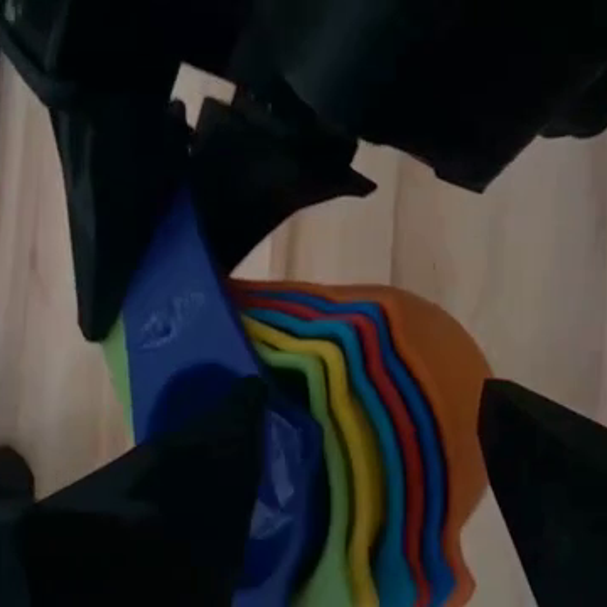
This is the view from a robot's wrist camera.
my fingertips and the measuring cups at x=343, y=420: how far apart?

0.011 m

